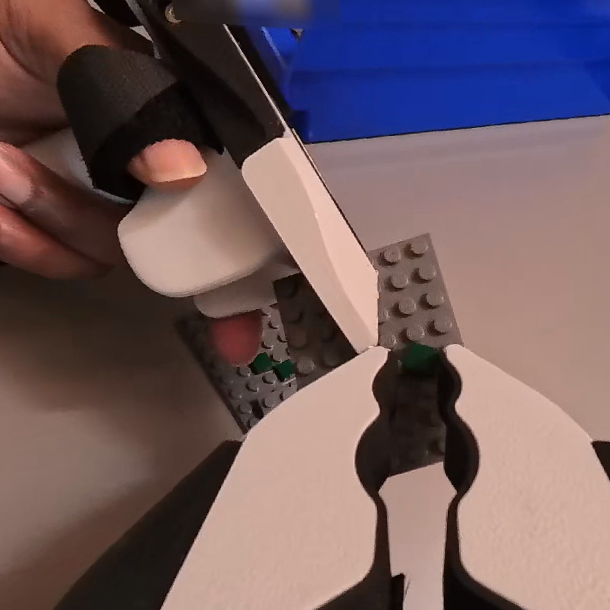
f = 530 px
How much distance separates the camera from the point at (324, 164)?
Answer:
Roughly 33.4 cm.
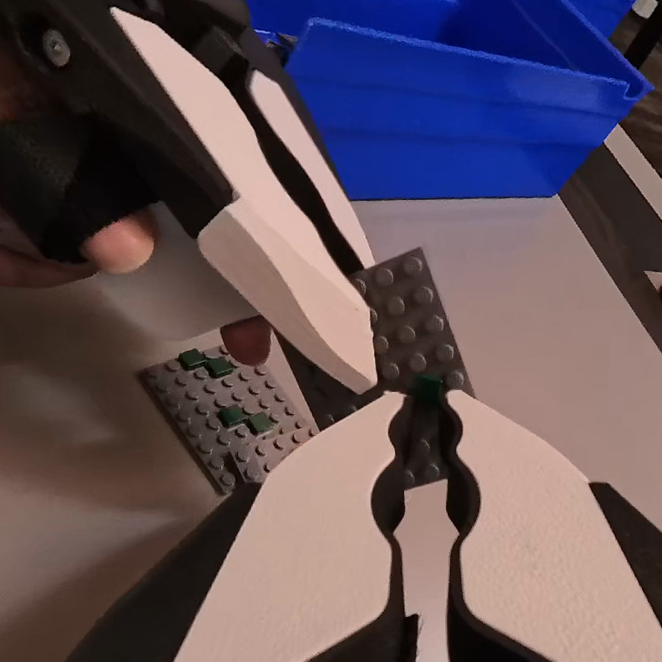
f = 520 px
How much distance separates the camera from the point at (66, 413)?
Answer:
Roughly 21.5 cm.
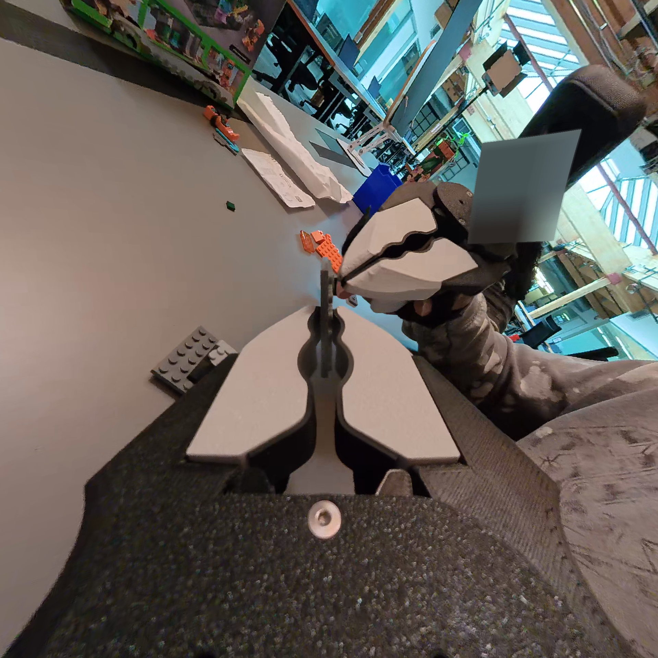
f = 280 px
How much distance separates the camera from the grey table at (107, 213)?
Answer:
Roughly 18.6 cm.
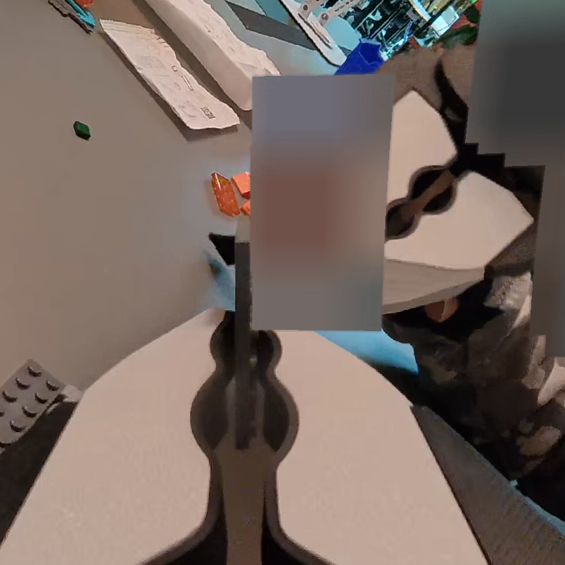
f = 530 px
How much distance separates the camera from the point at (452, 546)?
Answer:
Roughly 6.7 cm.
